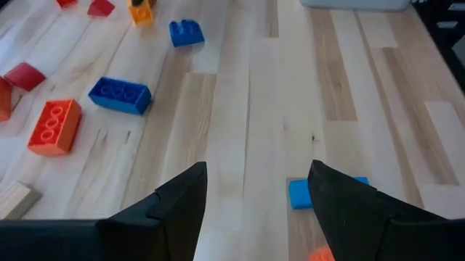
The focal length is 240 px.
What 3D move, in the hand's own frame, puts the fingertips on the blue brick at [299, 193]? right 51 mm; down 74 mm; forward 93 mm
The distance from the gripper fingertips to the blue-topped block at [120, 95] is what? ~232 mm
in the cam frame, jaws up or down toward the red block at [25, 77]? up
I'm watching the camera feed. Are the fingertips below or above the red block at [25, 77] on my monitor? below
